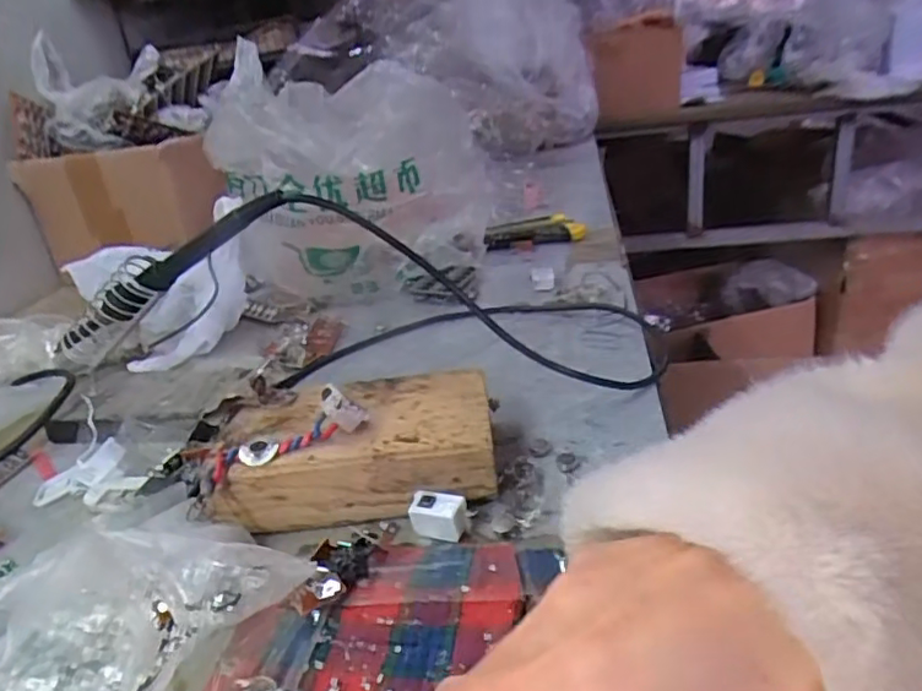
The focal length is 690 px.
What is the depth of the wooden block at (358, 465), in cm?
36.8
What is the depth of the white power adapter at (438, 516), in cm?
32.8
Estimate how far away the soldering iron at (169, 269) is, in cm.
41.9
